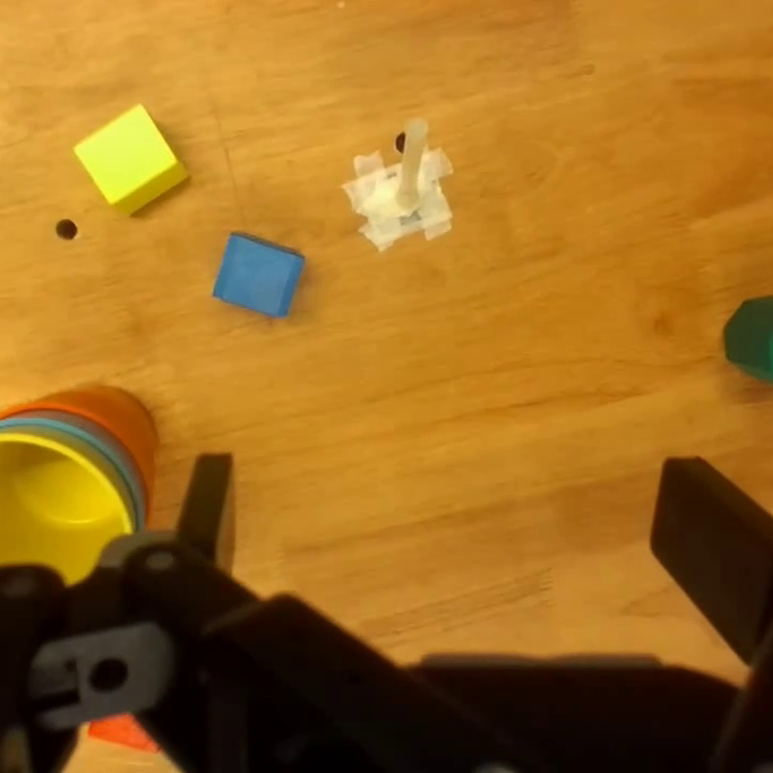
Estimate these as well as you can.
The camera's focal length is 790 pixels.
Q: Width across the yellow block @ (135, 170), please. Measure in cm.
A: 3 centimeters
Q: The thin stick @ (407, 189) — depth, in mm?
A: 351 millimeters
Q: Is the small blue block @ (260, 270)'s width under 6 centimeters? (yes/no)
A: yes
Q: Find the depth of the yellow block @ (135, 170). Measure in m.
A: 0.33 meters
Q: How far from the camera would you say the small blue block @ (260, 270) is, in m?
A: 0.34 meters
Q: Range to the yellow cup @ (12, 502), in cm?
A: 34 centimeters
